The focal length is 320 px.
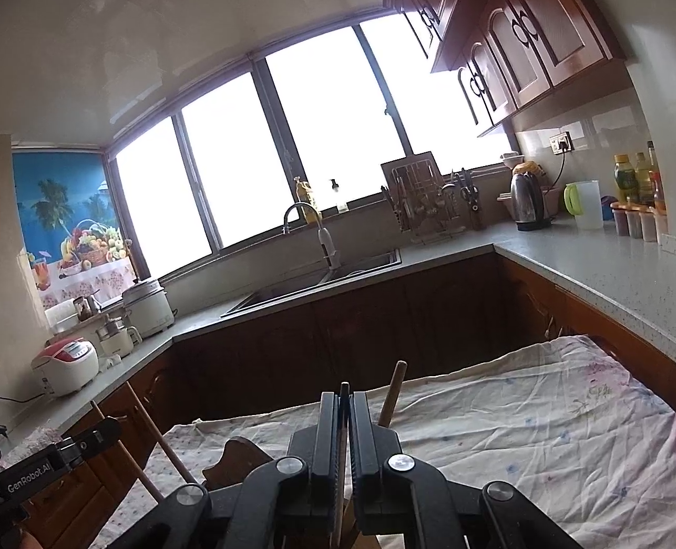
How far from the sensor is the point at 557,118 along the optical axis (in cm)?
109.1

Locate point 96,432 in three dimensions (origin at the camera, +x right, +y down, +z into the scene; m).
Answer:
(-0.165, 0.100, 0.154)

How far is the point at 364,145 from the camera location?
1.79 m

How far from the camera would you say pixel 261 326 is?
49.57 inches

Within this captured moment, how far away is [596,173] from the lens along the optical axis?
0.94 m

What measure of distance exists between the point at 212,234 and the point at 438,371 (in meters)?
1.62

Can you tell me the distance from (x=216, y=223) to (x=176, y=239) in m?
0.35

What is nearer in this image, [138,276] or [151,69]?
[151,69]

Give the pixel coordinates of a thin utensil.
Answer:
(342,462)

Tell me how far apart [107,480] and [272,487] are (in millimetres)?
1213

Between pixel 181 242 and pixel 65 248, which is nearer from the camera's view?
pixel 65 248

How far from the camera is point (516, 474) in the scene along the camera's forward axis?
0.24m

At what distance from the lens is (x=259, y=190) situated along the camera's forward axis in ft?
6.40

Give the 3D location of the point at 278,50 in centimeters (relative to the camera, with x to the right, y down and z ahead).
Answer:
(-37.8, -147.5, 171.4)

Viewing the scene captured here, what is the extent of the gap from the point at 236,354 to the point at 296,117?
4.662 ft

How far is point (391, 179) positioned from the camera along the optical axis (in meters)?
1.48

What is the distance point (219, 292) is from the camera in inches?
75.36

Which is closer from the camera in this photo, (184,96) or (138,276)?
(184,96)
